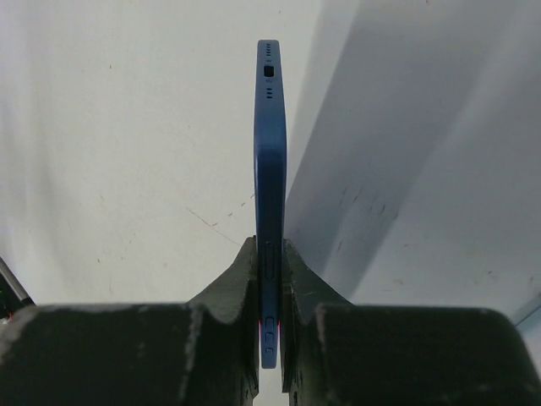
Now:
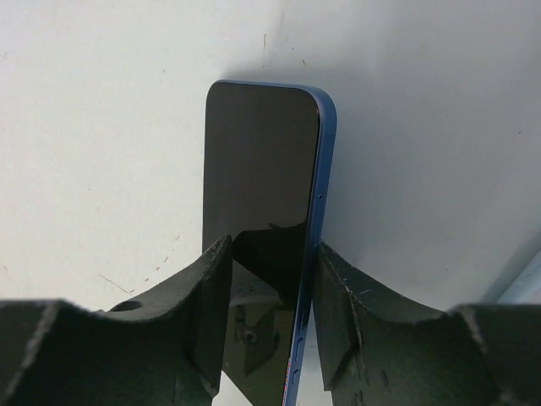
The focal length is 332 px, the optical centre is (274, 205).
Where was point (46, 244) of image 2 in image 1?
[141, 176]
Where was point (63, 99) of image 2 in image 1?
[178, 42]
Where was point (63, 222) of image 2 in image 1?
[160, 157]
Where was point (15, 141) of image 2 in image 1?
[128, 81]
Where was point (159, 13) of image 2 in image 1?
out of view
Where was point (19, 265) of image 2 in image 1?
[114, 195]
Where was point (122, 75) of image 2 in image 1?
[238, 19]
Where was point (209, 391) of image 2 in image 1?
on the gripper
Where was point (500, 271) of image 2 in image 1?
out of view
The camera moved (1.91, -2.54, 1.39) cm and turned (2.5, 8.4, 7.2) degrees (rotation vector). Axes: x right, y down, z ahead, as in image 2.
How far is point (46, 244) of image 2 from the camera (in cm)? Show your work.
In image 1: (141, 176)
Lens distortion: small
Without the rotation = (141, 176) rotated by (-2.5, -8.4, -7.2) degrees = (79, 210)
Shift in y = 210 - 244 = -34 px
Pixels from centre = 210 - 205 = 5 px
Depth = (focal length * move down - pixels from centre * move ahead) / shift = (332 * (-2.54) - 5 * 1.39) / (-34) = (-843.28 - 6.95) / (-34) = -850.23 / (-34) = 25.0 cm
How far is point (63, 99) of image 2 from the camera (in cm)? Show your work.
In image 1: (178, 42)
Lens distortion: small
Without the rotation = (178, 42) rotated by (-2.5, -8.4, -7.2) degrees = (105, 67)
Shift in x = 105 - 63 = 42 px
Pixels from centre = 105 - 274 = -169 px
Depth = (focal length * move right - pixels from centre * move ahead) / shift = (332 * 1.91 - (-169) * 1.39) / 42 = (634.12 - (-234.91)) / 42 = 869.03 / 42 = 20.7 cm
